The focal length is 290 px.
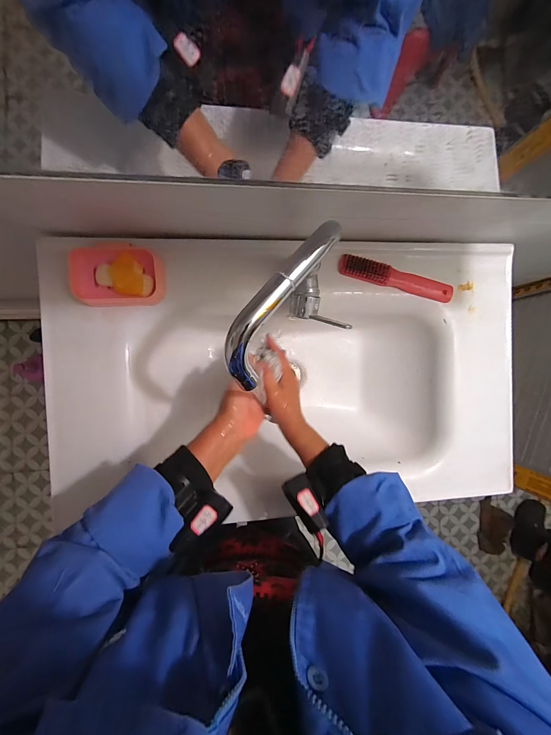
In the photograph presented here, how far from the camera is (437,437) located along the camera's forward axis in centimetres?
54.8

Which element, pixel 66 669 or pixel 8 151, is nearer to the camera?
pixel 66 669

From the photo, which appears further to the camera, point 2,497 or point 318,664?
point 2,497

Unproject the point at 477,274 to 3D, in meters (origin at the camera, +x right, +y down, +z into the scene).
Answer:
(0.368, -0.170, 0.526)

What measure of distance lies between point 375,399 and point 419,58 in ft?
4.241

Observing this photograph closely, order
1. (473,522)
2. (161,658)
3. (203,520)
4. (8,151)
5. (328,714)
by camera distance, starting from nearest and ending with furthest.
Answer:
1. (328,714)
2. (161,658)
3. (203,520)
4. (8,151)
5. (473,522)

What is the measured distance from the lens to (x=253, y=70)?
462mm

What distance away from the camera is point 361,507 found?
34.6 centimetres

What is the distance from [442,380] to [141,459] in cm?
55.9

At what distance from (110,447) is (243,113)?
1.963 ft

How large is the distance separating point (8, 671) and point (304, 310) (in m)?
0.437

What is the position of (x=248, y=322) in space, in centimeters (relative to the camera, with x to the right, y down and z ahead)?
(-2.5, -4.2, 26.7)

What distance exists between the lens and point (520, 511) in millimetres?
1333

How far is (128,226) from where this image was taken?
1.518ft

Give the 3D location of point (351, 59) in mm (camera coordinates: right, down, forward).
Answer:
(92, -373, 349)

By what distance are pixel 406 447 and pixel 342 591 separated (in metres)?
0.366

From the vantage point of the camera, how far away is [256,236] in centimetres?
53.5

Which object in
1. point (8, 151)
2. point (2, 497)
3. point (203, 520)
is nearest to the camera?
point (203, 520)

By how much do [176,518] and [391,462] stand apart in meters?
0.395

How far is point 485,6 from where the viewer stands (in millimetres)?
980

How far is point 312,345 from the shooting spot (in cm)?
63.0

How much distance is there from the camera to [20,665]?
180mm

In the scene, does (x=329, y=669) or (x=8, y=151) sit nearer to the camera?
(x=329, y=669)
